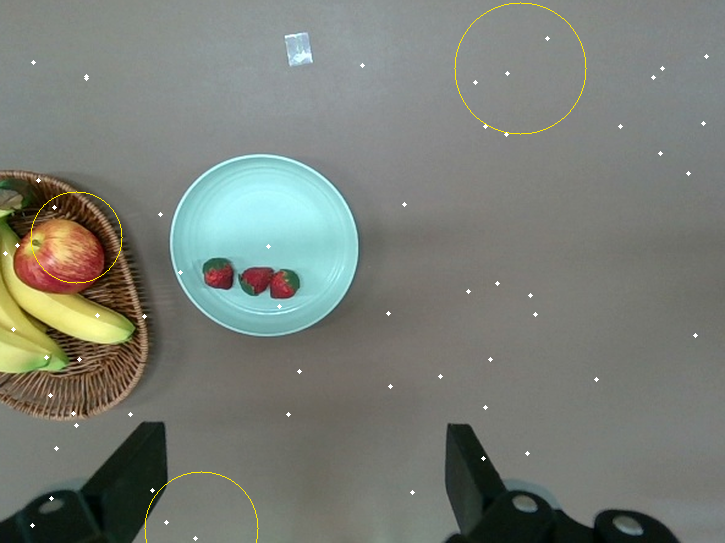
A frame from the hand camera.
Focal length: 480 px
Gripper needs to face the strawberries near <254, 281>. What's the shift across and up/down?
3.1 in left and 0.1 in up
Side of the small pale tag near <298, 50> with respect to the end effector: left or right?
Left
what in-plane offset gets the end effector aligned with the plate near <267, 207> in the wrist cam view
2.6 in left and 3.3 in up
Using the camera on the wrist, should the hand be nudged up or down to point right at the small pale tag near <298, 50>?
Up
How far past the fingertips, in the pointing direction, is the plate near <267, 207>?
14.1 in
